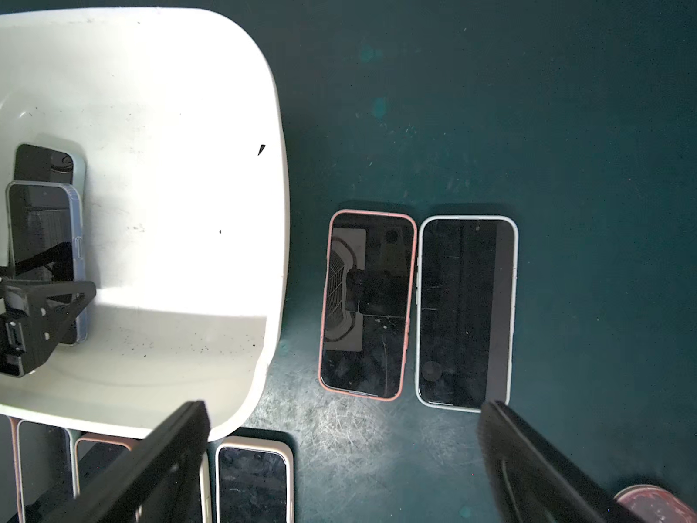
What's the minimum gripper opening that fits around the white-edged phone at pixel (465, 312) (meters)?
0.077 m
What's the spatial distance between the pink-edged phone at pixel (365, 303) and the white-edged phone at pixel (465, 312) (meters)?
0.084 m
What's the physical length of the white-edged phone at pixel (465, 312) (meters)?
0.156 m
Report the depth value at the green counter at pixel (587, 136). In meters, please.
0.231 m
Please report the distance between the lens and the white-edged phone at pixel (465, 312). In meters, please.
0.248 m
